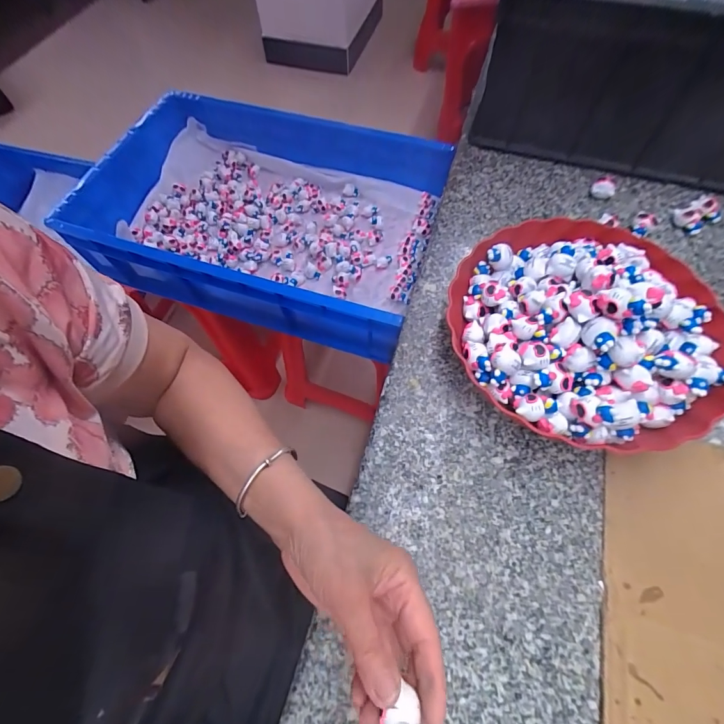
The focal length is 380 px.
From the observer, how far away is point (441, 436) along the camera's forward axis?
1.142 ft

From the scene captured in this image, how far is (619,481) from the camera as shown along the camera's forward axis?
0.326m

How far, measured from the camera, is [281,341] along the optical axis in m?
1.105

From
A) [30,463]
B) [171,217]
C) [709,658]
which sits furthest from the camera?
[171,217]

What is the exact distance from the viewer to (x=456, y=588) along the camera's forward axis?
0.294 metres

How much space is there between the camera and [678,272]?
0.363 m

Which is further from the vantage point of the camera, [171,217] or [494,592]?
[171,217]

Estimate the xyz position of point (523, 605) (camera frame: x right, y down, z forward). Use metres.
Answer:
(0.123, 0.185, 0.289)

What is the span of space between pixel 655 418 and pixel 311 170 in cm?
75.2

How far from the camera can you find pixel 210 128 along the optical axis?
32.93 inches

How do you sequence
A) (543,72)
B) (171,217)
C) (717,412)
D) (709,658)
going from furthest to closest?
(171,217)
(543,72)
(717,412)
(709,658)

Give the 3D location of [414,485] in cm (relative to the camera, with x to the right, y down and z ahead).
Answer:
(4.5, 10.7, 33.0)

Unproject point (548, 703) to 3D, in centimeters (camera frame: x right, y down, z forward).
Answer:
(12.9, 23.6, 26.3)

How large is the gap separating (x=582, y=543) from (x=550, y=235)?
0.294 meters

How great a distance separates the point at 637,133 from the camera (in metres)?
0.454

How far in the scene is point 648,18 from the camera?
1.197 feet

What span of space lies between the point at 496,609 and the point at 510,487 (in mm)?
92

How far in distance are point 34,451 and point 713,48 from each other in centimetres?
63.5

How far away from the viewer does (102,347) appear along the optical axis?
23.7cm

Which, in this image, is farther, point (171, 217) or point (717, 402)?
point (171, 217)

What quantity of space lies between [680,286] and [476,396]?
0.219 meters

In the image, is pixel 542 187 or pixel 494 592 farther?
pixel 542 187

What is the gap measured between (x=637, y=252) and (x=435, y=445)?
0.277 meters
